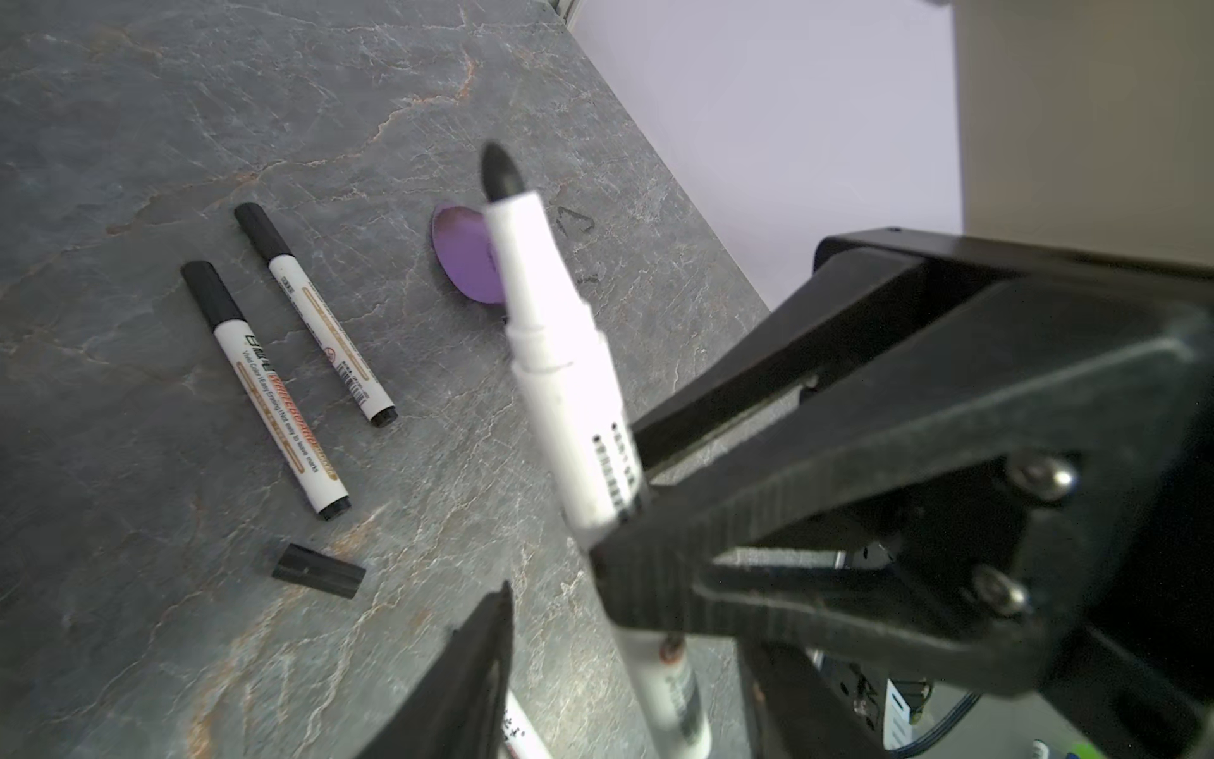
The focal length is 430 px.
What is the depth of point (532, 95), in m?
0.464
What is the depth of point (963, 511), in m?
0.070
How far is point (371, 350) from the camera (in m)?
0.254
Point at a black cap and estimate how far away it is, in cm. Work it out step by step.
Position in the image: (200, 275)
Edges: (193, 261), (226, 320)
Size in the image = sqrt((226 - 193)**2 + (320 - 261)**2) = 68 px
Real size ~ 3.3 cm
Distance from the camera = focal length * real size / size in the image = 430 * 3.3 / 68 = 20.9 cm
